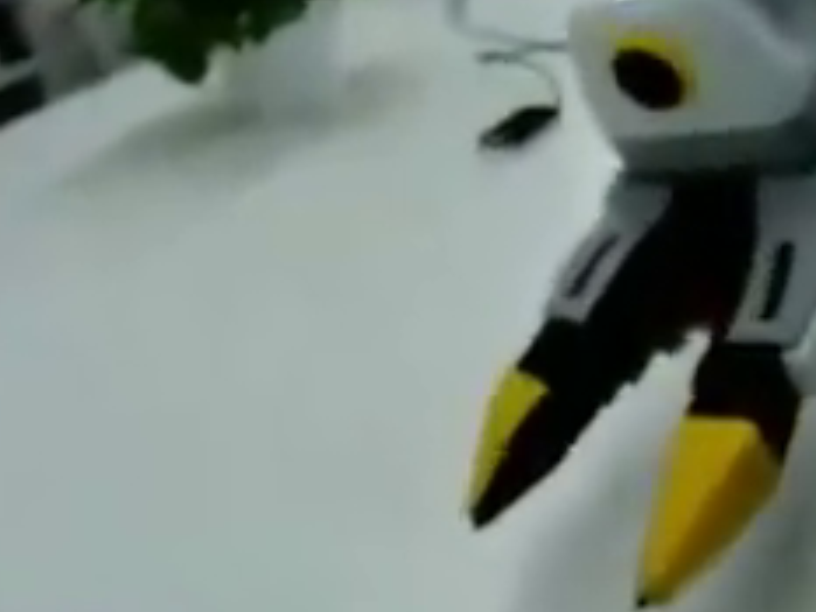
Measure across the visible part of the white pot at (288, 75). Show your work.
Actual span ≈ 12.7 cm
Edges: (240, 102), (340, 44)
Span in pixels = √((340 - 240)² + (102 - 44)²) = 116 px
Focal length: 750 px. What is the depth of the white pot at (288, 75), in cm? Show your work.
Depth = focal length × actual span / span in pixels = 750 × 12.7 / 116 = 82.1 cm
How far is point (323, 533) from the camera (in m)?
0.272
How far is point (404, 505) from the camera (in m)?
0.281
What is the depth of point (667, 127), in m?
0.209
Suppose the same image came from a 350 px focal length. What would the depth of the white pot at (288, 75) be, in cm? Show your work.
Depth = focal length × actual span / span in pixels = 350 × 12.7 / 116 = 38.3 cm
